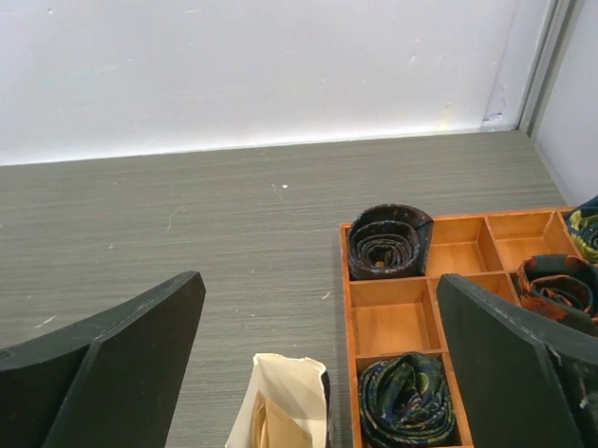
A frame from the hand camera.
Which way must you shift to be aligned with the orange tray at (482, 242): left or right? right
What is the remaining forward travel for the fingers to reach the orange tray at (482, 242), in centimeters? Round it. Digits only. 22
